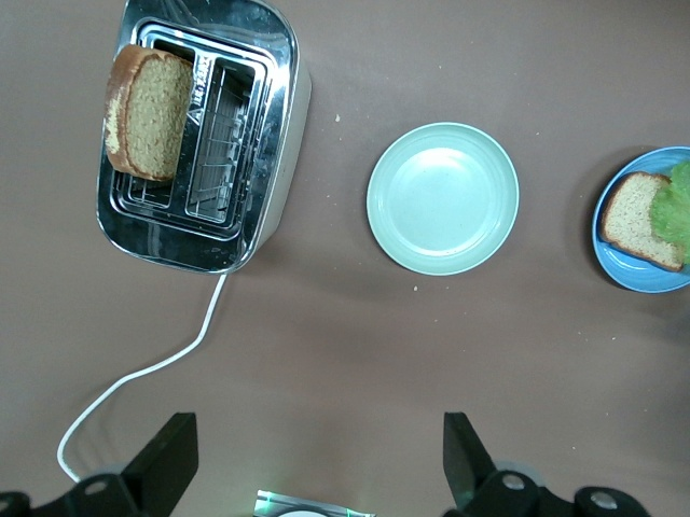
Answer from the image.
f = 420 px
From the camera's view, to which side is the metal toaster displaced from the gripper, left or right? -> Left.
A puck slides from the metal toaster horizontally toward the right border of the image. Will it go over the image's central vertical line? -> Yes.
